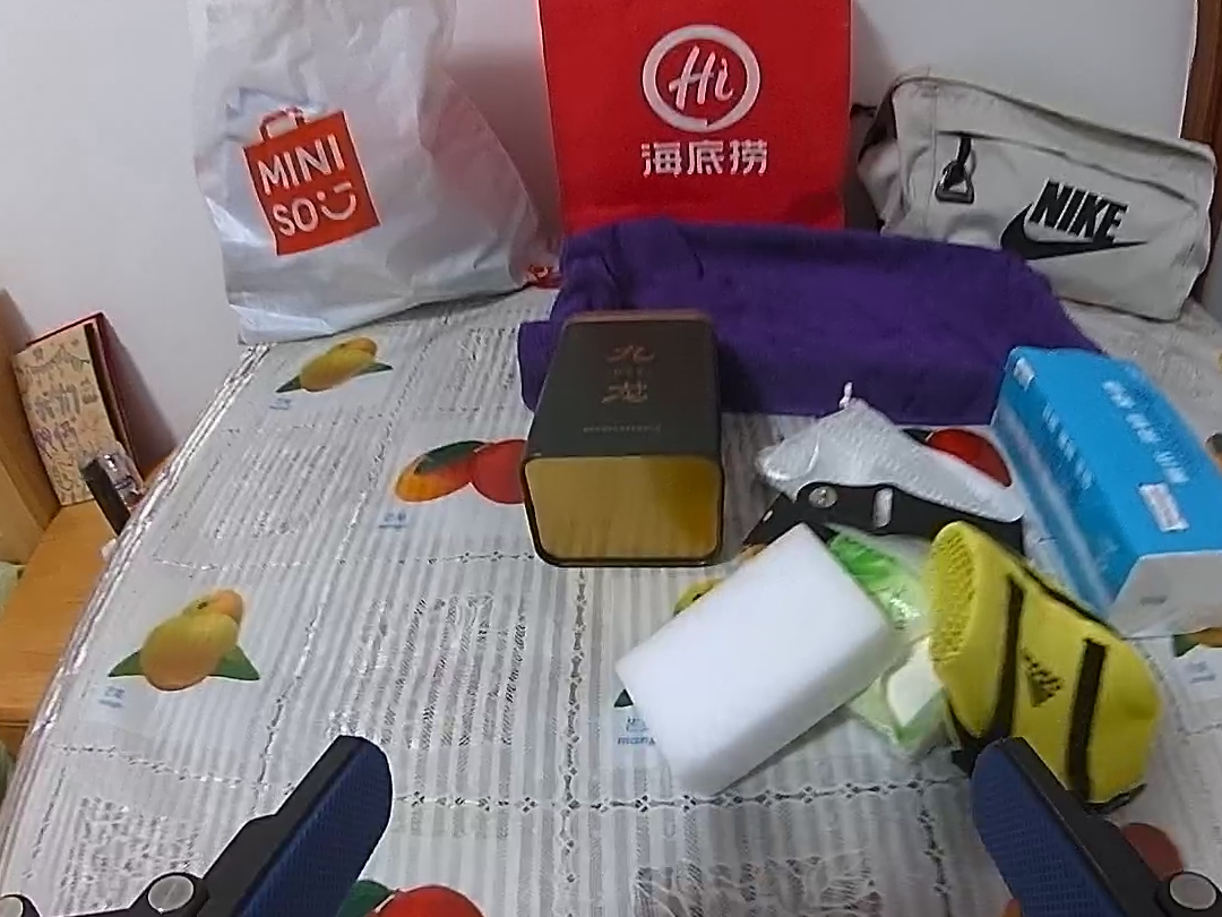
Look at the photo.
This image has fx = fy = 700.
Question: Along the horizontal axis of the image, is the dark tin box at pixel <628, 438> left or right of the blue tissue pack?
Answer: left

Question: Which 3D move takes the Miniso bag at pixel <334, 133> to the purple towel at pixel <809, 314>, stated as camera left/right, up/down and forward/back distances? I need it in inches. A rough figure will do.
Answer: 12 inches to the right, 4 inches down, 5 inches forward

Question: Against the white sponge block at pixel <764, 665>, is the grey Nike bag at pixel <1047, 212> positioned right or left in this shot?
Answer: right

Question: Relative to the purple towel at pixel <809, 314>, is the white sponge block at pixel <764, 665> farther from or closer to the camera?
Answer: closer

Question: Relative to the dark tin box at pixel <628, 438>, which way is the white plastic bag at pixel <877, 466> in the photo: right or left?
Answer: right

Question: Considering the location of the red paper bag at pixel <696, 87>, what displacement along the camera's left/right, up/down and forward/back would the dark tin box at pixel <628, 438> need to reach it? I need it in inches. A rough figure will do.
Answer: 1 inch to the right, 12 inches up, 6 inches forward

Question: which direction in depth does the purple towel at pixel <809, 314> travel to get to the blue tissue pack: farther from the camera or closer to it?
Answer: closer

